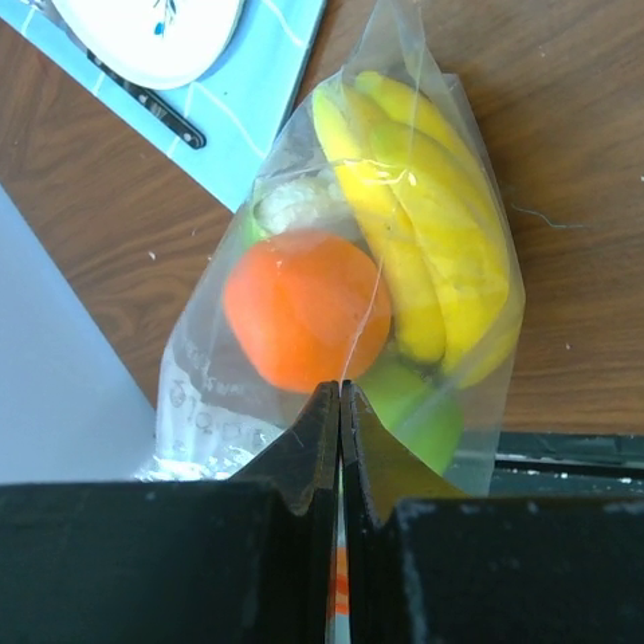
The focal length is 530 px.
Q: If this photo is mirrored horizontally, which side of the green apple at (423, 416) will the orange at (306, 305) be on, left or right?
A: right
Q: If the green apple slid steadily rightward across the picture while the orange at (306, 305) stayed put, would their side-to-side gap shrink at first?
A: no
